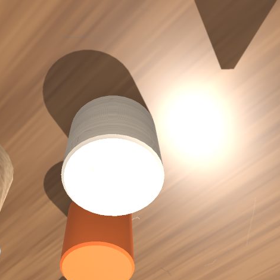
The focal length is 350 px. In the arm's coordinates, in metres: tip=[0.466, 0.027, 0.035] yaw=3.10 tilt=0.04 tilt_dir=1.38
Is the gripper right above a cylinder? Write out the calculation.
Cylinder: pixel (112, 157)
Going straight down, the gripper lands at: (144, 184)
Gap right in the image ≈ -0.013 m
Gap up in the image ≈ 0.012 m
Image right, in the arm's axes = (cos(yaw), sin(yaw)) = (cos(3.10), sin(3.10)) = (-0.999, 0.042)
Image up, in the arm's axes = (-sin(yaw), cos(yaw)) = (-0.042, -0.999)
Move = gap right · image right + gap up · image up = -0.013 · (-0.999, 0.042) + 0.012 · (-0.042, -0.999) = (0.012, -0.013) m
New position = tip + move = (0.466, 0.027) + (0.012, -0.013) = (0.478, 0.014) m
Length of the move = √(0.012² + (-0.013)²) = 0.018 m
Lined up (within 0.02 m)? 0.018 < 0.02, so yes
